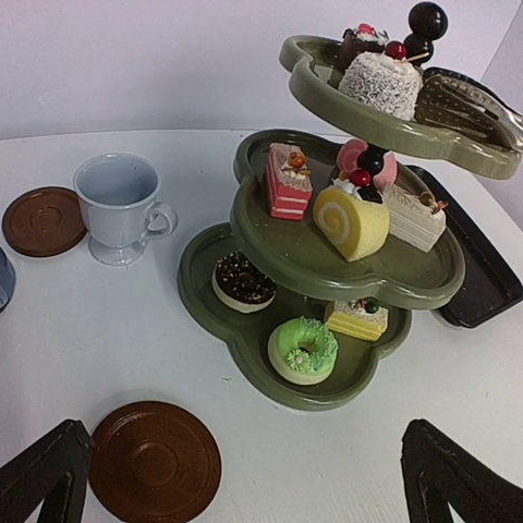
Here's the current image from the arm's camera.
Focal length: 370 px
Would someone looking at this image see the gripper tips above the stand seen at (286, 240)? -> No.
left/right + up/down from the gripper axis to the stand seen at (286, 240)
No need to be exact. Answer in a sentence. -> In the tool frame, pointing the fingers straight at the stand seen at (286, 240) calls for a shift of 29 millimeters right and 21 millimeters down.
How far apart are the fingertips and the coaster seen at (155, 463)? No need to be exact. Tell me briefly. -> About 213 millimeters from the coaster seen at (155, 463).
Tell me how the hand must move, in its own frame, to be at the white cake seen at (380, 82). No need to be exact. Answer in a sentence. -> The fingertips will meet the white cake seen at (380, 82) after a gripper-frame move of 79 millimeters right, 98 millimeters up and 159 millimeters forward.
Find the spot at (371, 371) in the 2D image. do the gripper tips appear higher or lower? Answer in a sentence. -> The gripper tips are lower in the 2D image.
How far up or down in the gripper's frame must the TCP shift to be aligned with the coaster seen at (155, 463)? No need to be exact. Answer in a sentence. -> The TCP, moving up or down in the gripper's frame to center on the coaster seen at (155, 463), needs to go 173 millimeters down.
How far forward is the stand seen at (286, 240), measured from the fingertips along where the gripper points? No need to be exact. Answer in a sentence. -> The stand seen at (286, 240) is 196 millimeters ahead.
